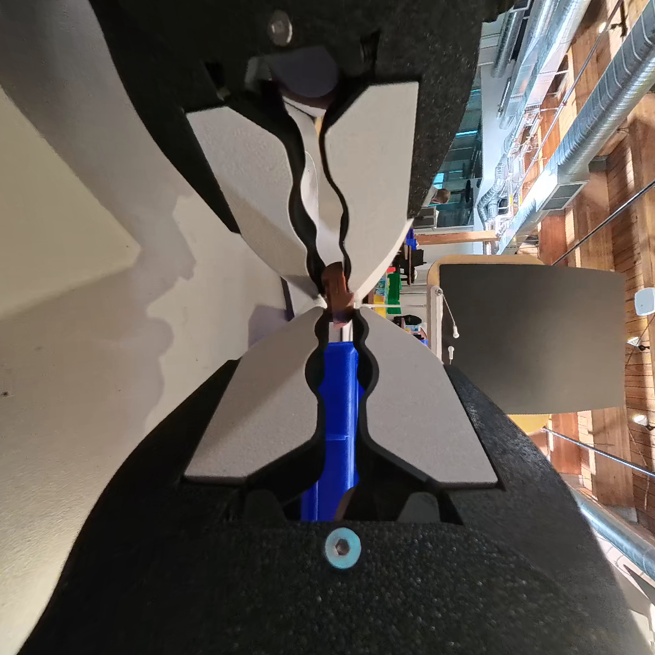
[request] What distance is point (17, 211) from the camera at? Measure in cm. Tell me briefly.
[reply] Seen from the camera, point (17, 211) lies at a depth of 10.4 centimetres.
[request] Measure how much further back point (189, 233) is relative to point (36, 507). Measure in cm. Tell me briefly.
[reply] Along the optical axis, point (189, 233) is offset behind point (36, 507) by 7.1 centimetres.
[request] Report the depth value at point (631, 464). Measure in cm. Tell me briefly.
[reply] Point (631, 464) is at a depth of 274.2 centimetres.
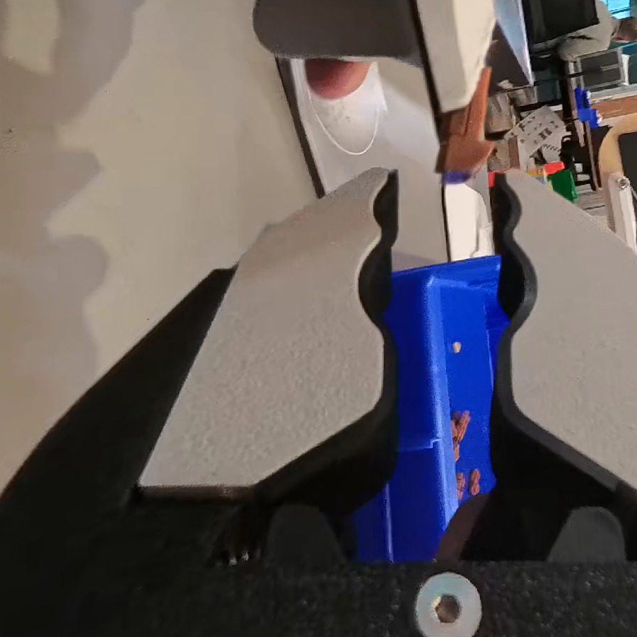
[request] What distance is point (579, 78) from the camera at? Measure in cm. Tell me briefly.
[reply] Seen from the camera, point (579, 78) lies at a depth of 358.1 centimetres.
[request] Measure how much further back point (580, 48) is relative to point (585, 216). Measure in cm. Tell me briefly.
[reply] Along the optical axis, point (580, 48) is offset behind point (585, 216) by 331.9 centimetres.
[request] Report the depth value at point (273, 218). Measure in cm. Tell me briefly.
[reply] Point (273, 218) is at a depth of 27.3 centimetres.
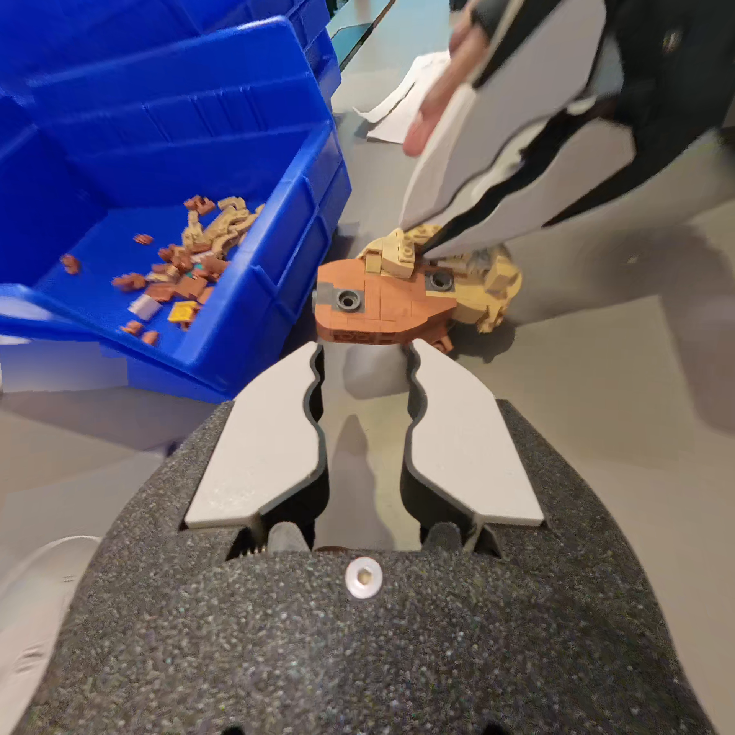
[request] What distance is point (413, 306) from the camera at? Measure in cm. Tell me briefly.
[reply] Seen from the camera, point (413, 306) lies at a depth of 15.6 centimetres.
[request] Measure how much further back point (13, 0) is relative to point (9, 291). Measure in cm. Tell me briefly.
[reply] Along the optical axis, point (13, 0) is offset behind point (9, 291) by 12.6 centimetres.
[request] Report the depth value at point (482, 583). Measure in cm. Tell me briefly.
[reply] Point (482, 583) is at a depth of 4.9 centimetres.
